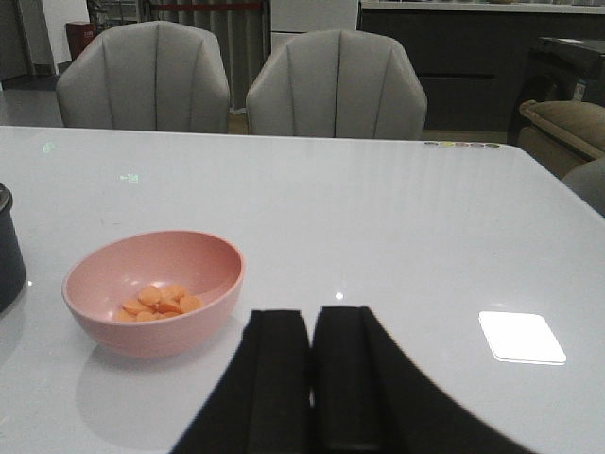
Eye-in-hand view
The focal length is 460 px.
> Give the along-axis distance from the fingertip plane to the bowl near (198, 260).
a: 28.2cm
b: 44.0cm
a
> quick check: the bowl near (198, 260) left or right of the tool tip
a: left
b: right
a
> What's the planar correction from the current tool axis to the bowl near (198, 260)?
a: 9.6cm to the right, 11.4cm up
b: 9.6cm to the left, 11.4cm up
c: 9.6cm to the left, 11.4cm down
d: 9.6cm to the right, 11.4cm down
c
